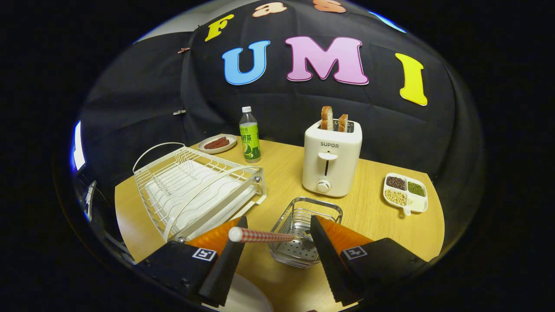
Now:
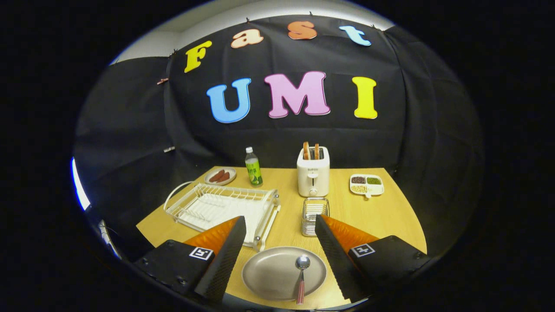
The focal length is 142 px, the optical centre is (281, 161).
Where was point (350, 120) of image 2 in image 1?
[394, 99]
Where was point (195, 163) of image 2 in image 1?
[204, 129]
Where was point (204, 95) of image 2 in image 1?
[220, 59]
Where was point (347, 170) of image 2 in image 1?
[381, 165]
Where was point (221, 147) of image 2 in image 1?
[229, 114]
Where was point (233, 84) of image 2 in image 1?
[250, 46]
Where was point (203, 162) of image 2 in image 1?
[211, 129]
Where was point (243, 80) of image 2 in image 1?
[262, 42]
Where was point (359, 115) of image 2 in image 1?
[405, 95]
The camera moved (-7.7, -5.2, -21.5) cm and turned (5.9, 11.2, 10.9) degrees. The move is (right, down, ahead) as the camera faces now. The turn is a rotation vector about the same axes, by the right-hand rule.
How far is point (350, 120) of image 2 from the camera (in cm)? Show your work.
Match in image 1: (394, 99)
Lens distortion: too large to triangulate
Depth by eye ~ 69.8 cm
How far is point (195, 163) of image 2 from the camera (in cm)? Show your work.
Match in image 1: (204, 129)
Lens distortion: too large to triangulate
Depth by eye ~ 102.6 cm
